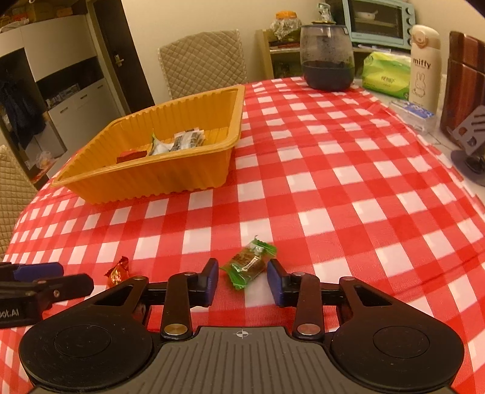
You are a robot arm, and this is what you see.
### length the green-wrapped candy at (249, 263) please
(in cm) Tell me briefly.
Roughly 4.1 centimeters.

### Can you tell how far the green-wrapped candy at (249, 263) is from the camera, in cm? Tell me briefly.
Depth: 15.5 centimeters.

